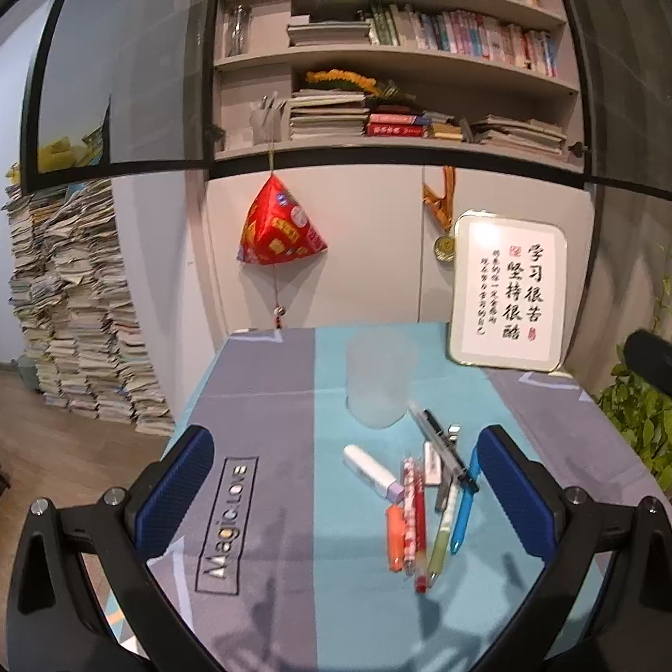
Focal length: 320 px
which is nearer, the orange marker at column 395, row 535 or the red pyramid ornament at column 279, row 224 The orange marker
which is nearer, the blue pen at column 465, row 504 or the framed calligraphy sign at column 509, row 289 The blue pen
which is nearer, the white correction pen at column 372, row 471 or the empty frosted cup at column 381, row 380 The white correction pen
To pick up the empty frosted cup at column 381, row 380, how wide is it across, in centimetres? Roughly 7.6 cm
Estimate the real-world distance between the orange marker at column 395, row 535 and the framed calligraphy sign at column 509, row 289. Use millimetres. Roughly 389 mm
